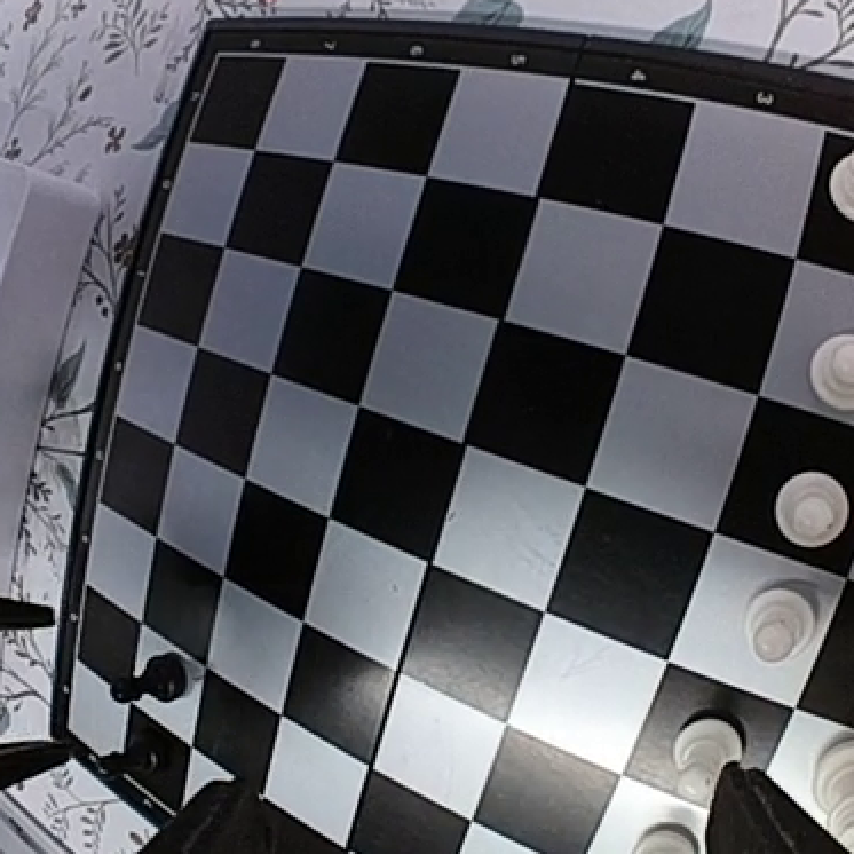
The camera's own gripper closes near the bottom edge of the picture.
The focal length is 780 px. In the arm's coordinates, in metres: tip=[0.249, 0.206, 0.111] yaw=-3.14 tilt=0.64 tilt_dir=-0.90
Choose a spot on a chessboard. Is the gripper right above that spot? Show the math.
Chessboard: pixel (465, 401)
Spot straight below the gripper: (638, 661)
Error right in the picture ≈ -0.043 m
Error up in the picture ≈ 0.062 m
Picture right, in the arm's axes = (cos(yaw), sin(yaw)) = (cos(-3.14), sin(-3.14)) = (-1.000, -0.002)
Picture up, in the arm's axes = (-sin(yaw), cos(yaw)) = (0.002, -1.000)
Move = error right × picture right + error up × picture up = -0.043 × (-1.000, -0.002) + 0.062 × (0.002, -1.000) = (0.043, -0.062) m
Goal = tip + move = (0.249, 0.206) + (0.043, -0.062) = (0.292, 0.144) m
Distance to move = √(0.043² + (-0.062)²) = 0.075 m
Lined up (within 0.02 m)? 0.075 ≥ 0.02, so no
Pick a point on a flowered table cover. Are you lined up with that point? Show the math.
Flowered table cover: pixel (28, 12)
Spot straight below the gripper: (638, 661)
Error right in the picture ≈ -0.293 m
Error up in the picture ≈ 0.276 m
Picture right, in the arm's axes = (cos(yaw), sin(yaw)) = (cos(-3.14), sin(-3.14)) = (-1.000, -0.002)
Picture up, in the arm's axes = (-sin(yaw), cos(yaw)) = (0.002, -1.000)
Move = error right × picture right + error up × picture up = -0.293 × (-1.000, -0.002) + 0.276 × (0.002, -1.000) = (0.294, -0.275) m
Goal = tip + move = (0.249, 0.206) + (0.294, -0.275) = (0.543, -0.069) m
Distance to move = √(0.294² + (-0.275)²) = 0.403 m
Lined up (within 0.02 m)? 0.403 ≥ 0.02, so no
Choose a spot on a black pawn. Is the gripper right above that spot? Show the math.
Black pawn: pixel (161, 681)
Spot straight below the gripper: (638, 661)
Error right in the picture ≈ -0.149 m
Error up in the picture ≈ -0.022 m
Picture right, in the arm's axes = (cos(yaw), sin(yaw)) = (cos(-3.14), sin(-3.14)) = (-1.000, -0.002)
Picture up, in the arm's axes = (-sin(yaw), cos(yaw)) = (0.002, -1.000)
Move = error right × picture right + error up × picture up = -0.149 × (-1.000, -0.002) + (-0.022) × (0.002, -1.000) = (0.149, 0.022) m
Goal = tip + move = (0.249, 0.206) + (0.149, 0.022) = (0.398, 0.228) m
Distance to move = √(0.149² + 0.022²) = 0.151 m
Lined up (within 0.02 m)? 0.151 ≥ 0.02, so no
